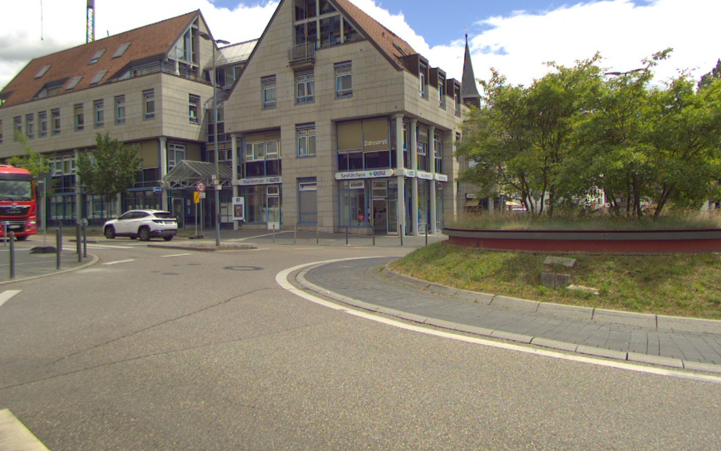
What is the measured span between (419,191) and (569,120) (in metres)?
24.5

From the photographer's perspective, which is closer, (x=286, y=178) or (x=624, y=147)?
(x=624, y=147)

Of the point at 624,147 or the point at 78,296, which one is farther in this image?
the point at 624,147

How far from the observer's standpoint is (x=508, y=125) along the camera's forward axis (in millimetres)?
12689

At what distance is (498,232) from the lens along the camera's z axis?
1113cm

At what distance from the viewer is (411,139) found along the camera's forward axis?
32880 millimetres

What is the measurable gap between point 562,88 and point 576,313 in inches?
233

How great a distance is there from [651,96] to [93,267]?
12.3 m

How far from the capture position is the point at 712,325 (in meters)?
7.42

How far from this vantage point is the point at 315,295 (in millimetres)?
9048

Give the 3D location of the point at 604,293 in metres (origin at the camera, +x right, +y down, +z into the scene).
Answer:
(3.78, 1.01, 8.58)

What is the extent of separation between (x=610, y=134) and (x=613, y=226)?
2.25 meters

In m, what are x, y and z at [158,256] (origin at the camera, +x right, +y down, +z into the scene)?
(-5.88, 0.88, 14.76)

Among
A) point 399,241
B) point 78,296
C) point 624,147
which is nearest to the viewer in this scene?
point 78,296

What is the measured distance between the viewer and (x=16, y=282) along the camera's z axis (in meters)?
9.10

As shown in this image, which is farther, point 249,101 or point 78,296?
point 249,101

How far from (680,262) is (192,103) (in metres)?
38.5

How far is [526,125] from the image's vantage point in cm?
1308

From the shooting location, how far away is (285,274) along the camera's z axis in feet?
38.4

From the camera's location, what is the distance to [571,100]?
10892 mm

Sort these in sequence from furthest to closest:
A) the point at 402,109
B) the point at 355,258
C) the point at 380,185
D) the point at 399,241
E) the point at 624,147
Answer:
the point at 380,185 > the point at 402,109 > the point at 399,241 > the point at 355,258 > the point at 624,147

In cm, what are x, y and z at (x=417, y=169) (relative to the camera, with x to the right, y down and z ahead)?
(354, -347, 3370)

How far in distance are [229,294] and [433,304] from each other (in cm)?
341
